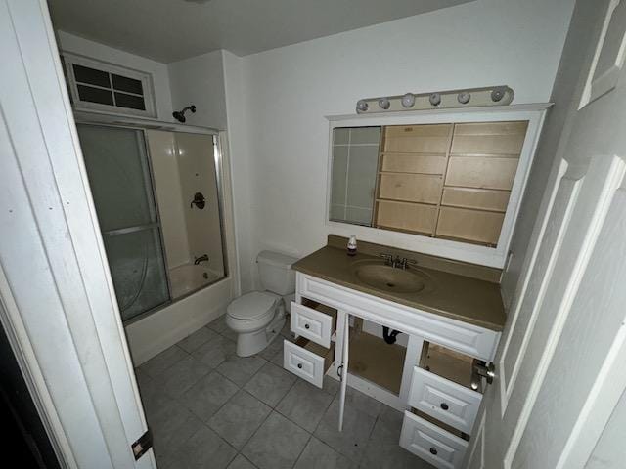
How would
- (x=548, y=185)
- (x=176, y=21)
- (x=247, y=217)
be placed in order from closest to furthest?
1. (x=548, y=185)
2. (x=176, y=21)
3. (x=247, y=217)

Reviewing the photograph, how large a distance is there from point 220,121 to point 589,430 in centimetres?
236

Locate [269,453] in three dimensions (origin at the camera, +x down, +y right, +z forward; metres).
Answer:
(1.15, -0.23, 1.29)

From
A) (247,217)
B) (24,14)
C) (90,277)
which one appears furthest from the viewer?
(247,217)

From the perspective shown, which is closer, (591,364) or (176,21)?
(591,364)

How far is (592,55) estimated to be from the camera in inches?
20.3

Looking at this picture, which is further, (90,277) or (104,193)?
(104,193)

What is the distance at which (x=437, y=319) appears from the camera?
1167 millimetres

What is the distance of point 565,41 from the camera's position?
105cm

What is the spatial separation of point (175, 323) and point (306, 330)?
118cm

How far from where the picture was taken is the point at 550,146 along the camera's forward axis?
98 centimetres

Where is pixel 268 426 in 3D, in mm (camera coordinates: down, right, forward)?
(1108, -257, 1420)

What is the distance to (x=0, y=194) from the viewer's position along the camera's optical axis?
293 millimetres

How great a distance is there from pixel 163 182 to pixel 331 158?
181 cm

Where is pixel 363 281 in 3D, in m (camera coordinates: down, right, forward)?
(0.28, 0.30, 1.46)

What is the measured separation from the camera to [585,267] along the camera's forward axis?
0.38 m

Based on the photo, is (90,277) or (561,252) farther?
(561,252)

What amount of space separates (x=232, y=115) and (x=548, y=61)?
1.95 m

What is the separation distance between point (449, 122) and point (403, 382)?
1459 mm

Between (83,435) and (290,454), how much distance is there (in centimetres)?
124

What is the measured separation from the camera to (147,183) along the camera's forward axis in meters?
1.82

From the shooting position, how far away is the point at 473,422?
1.07 meters

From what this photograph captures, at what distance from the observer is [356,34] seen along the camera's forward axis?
59.6 inches
